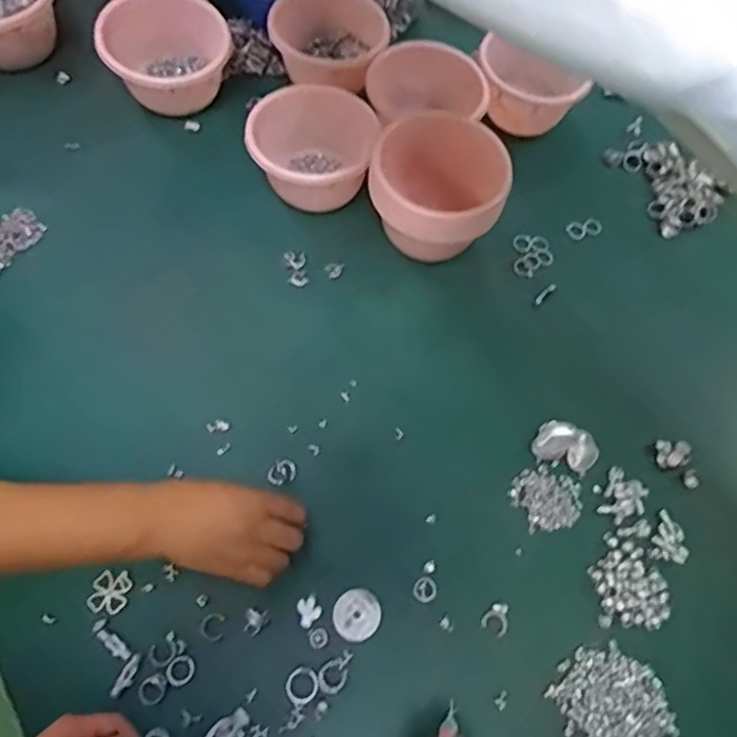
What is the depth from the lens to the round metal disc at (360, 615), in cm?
56.9
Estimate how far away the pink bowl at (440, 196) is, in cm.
71.9
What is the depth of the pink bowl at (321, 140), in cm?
74.8
